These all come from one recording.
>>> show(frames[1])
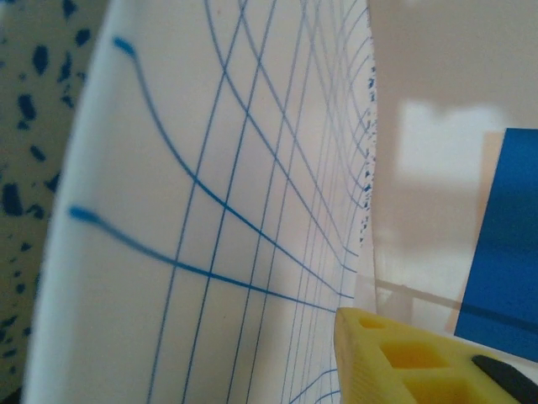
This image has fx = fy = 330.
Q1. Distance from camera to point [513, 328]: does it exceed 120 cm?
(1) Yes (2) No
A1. 2

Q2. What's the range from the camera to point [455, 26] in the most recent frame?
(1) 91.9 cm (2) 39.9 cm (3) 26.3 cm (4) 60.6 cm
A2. 3

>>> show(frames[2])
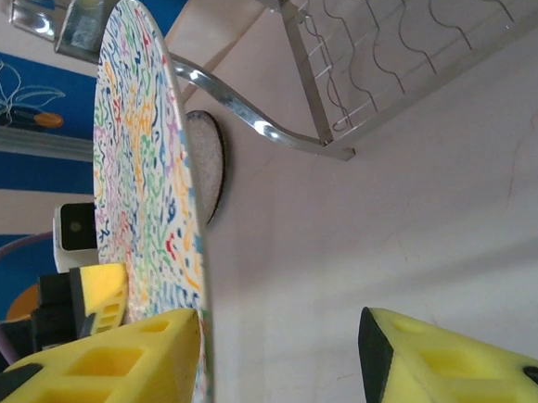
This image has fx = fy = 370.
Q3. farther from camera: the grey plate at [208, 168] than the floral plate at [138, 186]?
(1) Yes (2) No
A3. 1

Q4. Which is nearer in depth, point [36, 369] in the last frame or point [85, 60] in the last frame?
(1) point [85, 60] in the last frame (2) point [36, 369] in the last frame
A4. 2

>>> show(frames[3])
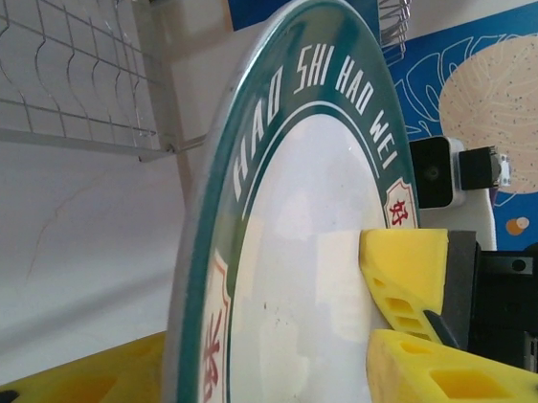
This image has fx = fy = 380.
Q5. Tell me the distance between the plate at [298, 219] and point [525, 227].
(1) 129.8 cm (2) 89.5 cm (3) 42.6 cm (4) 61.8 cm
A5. 4

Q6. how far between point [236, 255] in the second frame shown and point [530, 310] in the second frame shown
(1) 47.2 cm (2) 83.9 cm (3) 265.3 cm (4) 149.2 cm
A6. 1

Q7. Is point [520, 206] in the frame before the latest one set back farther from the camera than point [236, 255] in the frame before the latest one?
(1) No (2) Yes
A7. 1

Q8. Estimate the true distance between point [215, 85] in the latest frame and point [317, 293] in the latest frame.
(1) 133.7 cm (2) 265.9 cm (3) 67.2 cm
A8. 3

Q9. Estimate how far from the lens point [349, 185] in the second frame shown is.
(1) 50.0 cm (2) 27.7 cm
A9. 1

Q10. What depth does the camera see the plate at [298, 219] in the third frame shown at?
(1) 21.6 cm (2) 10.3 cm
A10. 2

